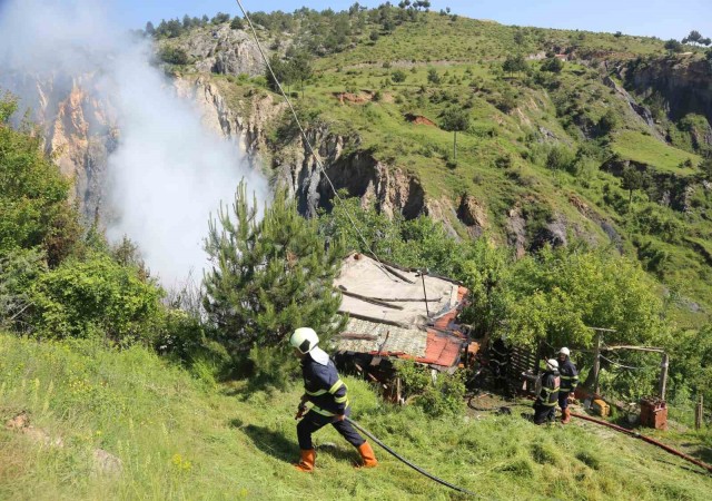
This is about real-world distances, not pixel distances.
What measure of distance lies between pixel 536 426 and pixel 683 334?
1406 cm

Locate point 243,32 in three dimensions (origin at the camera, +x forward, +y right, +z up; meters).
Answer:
(78.94, -17.71, 34.10)

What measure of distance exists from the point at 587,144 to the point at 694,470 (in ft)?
195

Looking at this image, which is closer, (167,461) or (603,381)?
(167,461)

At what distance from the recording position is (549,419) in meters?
9.05

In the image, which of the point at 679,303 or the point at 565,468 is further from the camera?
the point at 679,303

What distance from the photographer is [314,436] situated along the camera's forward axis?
7.12 meters

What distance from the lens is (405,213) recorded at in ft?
130

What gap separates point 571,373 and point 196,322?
6.99 metres

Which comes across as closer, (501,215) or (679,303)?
(679,303)

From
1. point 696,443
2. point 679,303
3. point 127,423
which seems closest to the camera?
point 127,423

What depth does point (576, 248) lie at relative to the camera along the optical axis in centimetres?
2262

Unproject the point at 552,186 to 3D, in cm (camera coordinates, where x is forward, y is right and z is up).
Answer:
(4353, 1698, 553)

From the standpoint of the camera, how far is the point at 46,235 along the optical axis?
12.7m

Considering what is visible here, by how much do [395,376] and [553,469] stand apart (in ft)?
12.1

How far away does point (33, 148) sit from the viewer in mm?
13953

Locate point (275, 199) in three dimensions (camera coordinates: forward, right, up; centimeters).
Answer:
(886, -142, 89)

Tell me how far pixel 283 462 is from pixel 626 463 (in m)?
5.04

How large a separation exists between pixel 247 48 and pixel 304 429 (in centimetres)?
7727

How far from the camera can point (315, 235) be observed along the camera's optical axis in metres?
8.97

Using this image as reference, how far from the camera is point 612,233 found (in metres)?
42.7

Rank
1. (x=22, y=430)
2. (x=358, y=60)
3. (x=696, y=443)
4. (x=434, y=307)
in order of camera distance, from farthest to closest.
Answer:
1. (x=358, y=60)
2. (x=434, y=307)
3. (x=696, y=443)
4. (x=22, y=430)

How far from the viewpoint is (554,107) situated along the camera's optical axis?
66.9 meters
